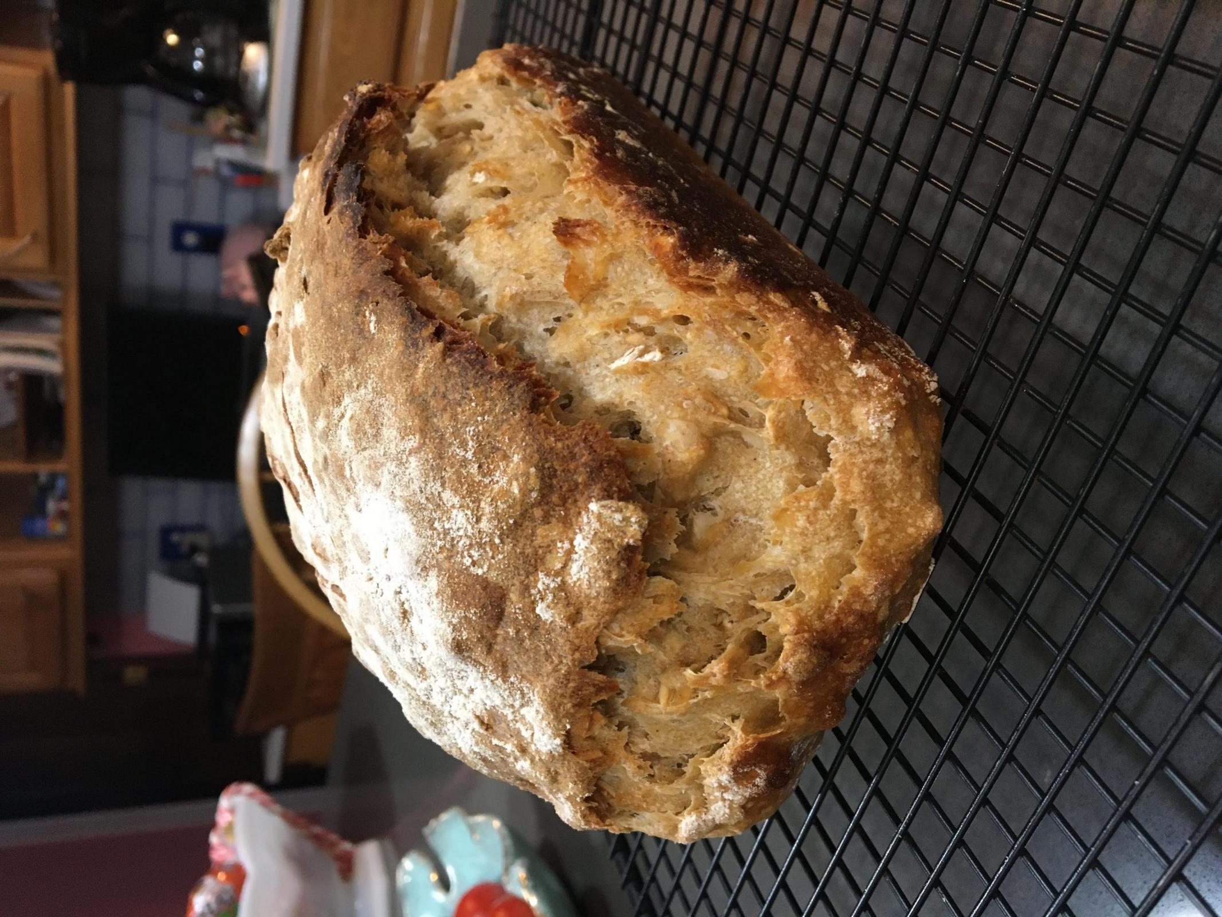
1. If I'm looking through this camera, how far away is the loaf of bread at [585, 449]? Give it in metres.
0.300 m.
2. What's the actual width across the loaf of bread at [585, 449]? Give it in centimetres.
15.5 cm.
